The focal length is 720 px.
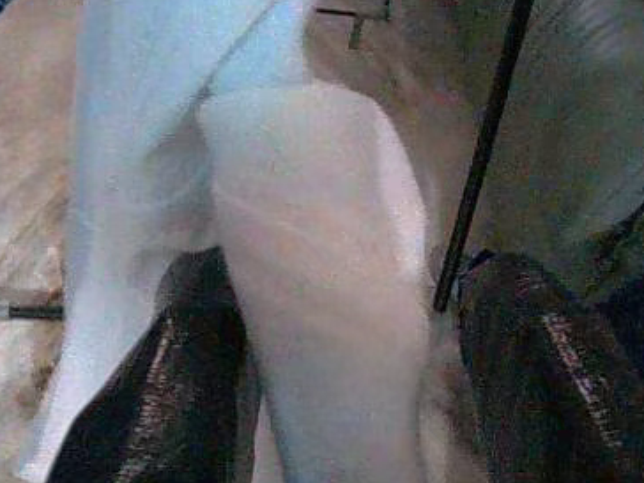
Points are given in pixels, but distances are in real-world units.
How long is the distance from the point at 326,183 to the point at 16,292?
0.831m

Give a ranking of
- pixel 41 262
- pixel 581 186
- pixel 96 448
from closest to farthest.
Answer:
pixel 96 448 → pixel 581 186 → pixel 41 262

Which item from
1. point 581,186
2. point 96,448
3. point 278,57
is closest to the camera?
point 96,448

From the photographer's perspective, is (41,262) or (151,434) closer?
(151,434)

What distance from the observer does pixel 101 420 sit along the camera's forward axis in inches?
2.46

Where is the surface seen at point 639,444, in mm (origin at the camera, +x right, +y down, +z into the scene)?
(27, 18, 62)

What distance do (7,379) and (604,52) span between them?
681 millimetres

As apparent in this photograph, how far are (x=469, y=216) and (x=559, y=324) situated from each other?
2.340 ft

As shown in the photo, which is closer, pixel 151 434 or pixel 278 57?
pixel 151 434

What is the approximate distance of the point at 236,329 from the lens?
0.072 m

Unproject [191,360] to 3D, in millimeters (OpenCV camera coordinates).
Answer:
(-12, 11, 67)

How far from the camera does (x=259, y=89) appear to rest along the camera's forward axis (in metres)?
0.083

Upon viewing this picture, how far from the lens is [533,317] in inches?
2.97

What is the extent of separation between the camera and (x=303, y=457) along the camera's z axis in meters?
0.076

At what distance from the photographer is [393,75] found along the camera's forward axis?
1.108 metres

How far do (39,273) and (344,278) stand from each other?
83.8 centimetres

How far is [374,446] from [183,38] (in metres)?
0.053

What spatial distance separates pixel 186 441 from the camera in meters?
0.062

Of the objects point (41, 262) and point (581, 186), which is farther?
point (41, 262)

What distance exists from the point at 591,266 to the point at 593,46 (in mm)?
196

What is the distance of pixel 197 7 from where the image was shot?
8.5 cm

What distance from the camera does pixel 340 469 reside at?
7.5cm

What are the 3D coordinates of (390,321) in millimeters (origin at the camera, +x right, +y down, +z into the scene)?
(7, 9, 79)
